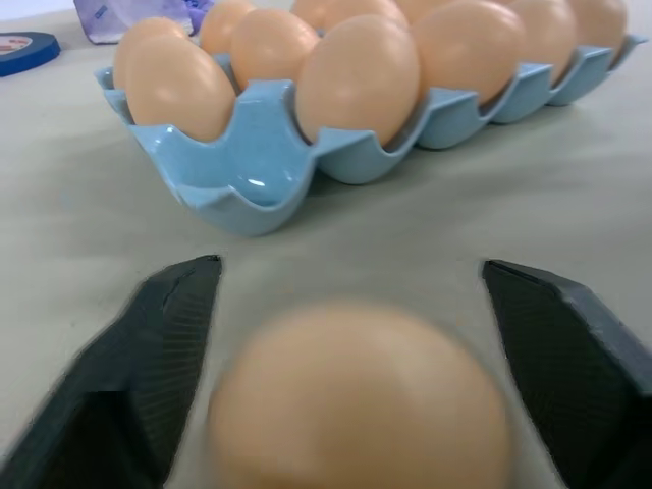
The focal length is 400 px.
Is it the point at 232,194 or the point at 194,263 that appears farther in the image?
the point at 232,194

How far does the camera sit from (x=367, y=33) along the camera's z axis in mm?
136

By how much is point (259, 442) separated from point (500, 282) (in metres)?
0.063

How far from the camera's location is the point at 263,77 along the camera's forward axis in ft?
0.503

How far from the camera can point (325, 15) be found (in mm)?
185

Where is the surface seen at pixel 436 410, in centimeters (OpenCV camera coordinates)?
(2.0, 2.8, 6.8)

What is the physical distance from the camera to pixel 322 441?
66 millimetres

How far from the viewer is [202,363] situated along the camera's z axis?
0.085m

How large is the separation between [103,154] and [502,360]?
0.190m

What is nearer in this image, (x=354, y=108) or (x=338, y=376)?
(x=338, y=376)

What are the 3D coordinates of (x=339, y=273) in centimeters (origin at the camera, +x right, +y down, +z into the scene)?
(0.5, 0.8, 11.7)

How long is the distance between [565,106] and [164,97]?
0.184 m

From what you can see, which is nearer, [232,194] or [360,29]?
[232,194]

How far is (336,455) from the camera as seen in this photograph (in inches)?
2.55

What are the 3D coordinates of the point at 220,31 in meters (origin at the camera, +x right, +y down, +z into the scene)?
(-0.045, -0.095, 0.176)

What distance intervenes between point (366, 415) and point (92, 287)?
94 mm

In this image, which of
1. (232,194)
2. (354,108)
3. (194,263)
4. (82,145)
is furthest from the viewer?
(82,145)

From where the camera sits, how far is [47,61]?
33.0 cm

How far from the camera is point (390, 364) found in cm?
7.5

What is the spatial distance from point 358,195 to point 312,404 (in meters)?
0.094

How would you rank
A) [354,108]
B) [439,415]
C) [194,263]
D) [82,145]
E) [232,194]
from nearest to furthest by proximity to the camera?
[439,415] < [194,263] < [232,194] < [354,108] < [82,145]

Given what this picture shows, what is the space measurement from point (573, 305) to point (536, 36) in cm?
13.8

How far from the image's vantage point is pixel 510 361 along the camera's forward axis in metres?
0.084
